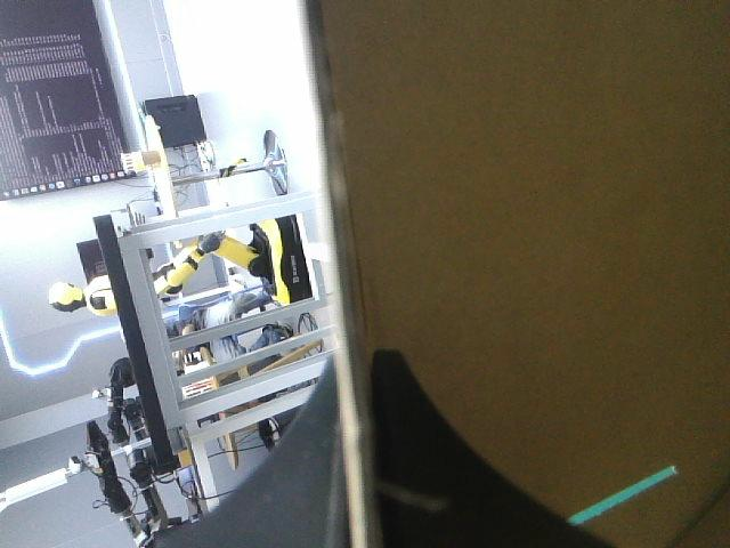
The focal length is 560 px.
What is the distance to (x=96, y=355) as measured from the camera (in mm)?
5228

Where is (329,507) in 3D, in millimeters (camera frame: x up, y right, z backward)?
(-30, -4, -66)

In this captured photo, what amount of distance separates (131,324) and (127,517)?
0.69 m

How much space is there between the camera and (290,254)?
3.34 meters

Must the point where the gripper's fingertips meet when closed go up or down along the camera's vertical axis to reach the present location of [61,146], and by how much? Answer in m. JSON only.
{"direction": "up", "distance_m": 0.915}

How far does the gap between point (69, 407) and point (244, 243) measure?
9.501 feet

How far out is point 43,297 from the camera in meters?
5.11

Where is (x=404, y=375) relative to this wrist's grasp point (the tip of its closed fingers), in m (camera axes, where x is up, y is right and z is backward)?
(0.008, 0.006, 0.016)

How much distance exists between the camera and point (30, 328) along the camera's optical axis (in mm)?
5074

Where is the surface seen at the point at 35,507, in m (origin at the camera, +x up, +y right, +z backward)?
(-1.881, -2.336, -4.098)

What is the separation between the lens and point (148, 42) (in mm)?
5028

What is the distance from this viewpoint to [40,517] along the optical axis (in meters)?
4.00

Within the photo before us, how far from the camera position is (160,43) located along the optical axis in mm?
5064

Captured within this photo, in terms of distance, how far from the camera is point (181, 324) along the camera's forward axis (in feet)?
11.76

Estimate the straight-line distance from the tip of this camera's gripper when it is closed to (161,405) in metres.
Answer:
1.77

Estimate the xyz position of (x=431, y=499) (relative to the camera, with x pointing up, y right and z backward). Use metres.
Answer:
(-0.030, 0.008, -0.067)

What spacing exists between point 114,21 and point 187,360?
10.544 feet

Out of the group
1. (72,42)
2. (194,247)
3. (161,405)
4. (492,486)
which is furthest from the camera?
(72,42)

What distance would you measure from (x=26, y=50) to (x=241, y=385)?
442.7cm

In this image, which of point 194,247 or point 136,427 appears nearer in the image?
point 136,427

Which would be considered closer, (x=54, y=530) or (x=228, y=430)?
(x=228, y=430)

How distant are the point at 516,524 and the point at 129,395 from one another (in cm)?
262.4

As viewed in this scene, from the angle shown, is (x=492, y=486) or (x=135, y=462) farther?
(x=135, y=462)

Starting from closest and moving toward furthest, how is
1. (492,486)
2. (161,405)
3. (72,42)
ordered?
1. (492,486)
2. (161,405)
3. (72,42)

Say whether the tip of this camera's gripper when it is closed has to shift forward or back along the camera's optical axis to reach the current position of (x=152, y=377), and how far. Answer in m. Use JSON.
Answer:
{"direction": "forward", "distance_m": 1.577}

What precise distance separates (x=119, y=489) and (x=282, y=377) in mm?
625

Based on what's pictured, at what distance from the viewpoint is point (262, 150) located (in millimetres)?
3664
